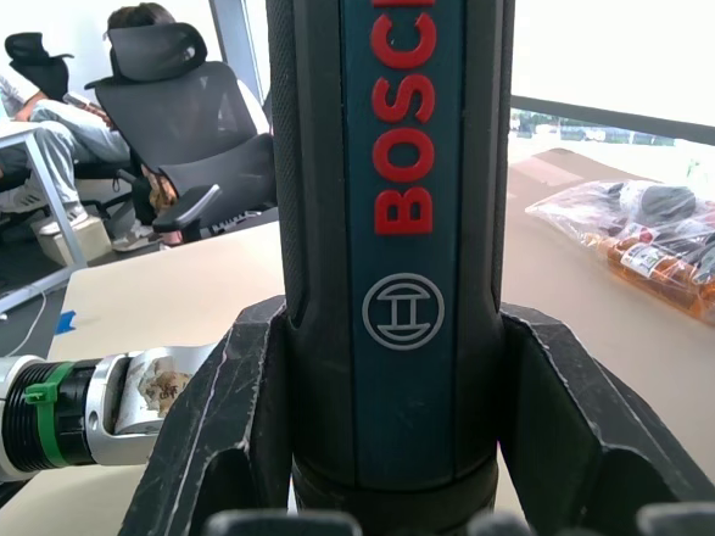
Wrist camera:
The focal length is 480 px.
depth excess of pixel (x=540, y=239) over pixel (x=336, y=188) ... 0.50m
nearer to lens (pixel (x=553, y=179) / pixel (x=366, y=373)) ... Pixel (x=366, y=373)
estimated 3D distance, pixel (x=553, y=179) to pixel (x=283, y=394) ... 0.74m
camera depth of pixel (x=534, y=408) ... 0.07m
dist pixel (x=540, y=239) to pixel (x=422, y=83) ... 0.55m
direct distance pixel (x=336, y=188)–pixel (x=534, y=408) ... 0.04m
